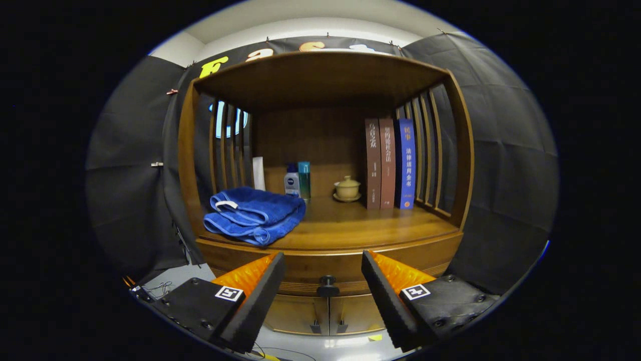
- For this image, determine the depth of the spot at 232,170. Tell me briefly.
- Looking through the camera, the spot at 232,170 is about 0.412 m away.
- For this image, determine the depth of the drawer knob near 327,286. Tell me briefly.
- Looking through the camera, the drawer knob near 327,286 is about 0.211 m away.
- For this image, determine the depth of the spot at 409,185. Tell me briefly.
- Looking through the camera, the spot at 409,185 is about 0.384 m away.
- For this image, determine the depth of the blue towel near 253,214. Tell me briefly.
- Looking through the camera, the blue towel near 253,214 is about 0.280 m away.
- For this image, determine the depth of the spot at 328,238. Tell me briefly.
- Looking through the camera, the spot at 328,238 is about 0.274 m away.
